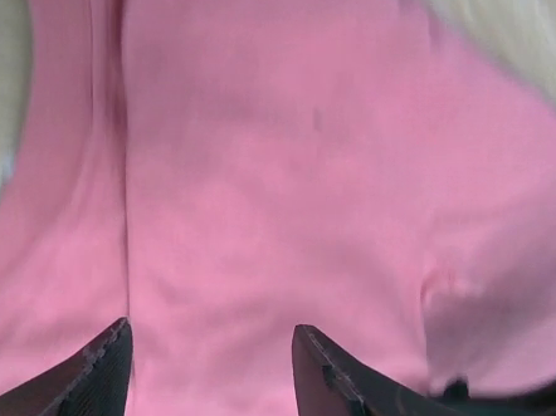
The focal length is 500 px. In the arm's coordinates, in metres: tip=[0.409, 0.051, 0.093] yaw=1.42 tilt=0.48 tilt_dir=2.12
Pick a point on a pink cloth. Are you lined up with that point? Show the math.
Pink cloth: at (266, 148)
Spot straight below the gripper: (146, 213)
Error right in the picture ≈ 0.054 m
Error up in the picture ≈ 0.022 m
Picture right, in the arm's axes = (cos(yaw), sin(yaw)) = (cos(1.42), sin(1.42)) = (0.150, 0.989)
Picture up, in the arm's axes = (-sin(yaw), cos(yaw)) = (-0.989, 0.150)
Move = error right × picture right + error up × picture up = 0.054 × (0.150, 0.989) + 0.022 × (-0.989, 0.150) = (-0.014, 0.057) m
Goal = tip + move = (0.409, 0.051) + (-0.014, 0.057) = (0.395, 0.108) m
Length of the move = √((-0.014)² + 0.057²) = 0.059 m
Lined up (within 0.02 m)? 0.059 ≥ 0.02, so no
